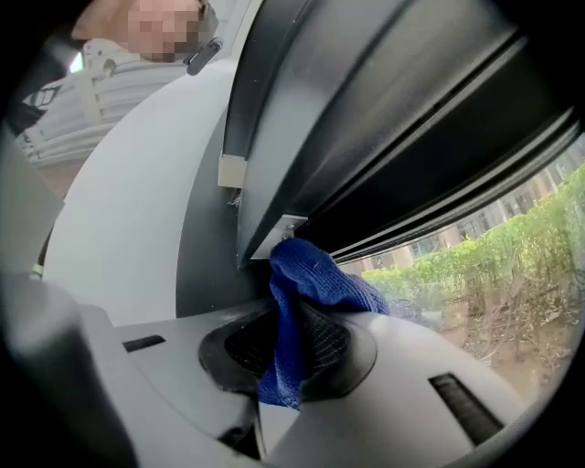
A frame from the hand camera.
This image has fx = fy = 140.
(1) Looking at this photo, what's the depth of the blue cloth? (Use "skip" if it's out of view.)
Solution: That's 3.2 inches.
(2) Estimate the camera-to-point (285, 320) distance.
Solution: Somewhere near 3.8 inches.
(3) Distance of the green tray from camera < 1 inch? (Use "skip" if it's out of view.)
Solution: skip
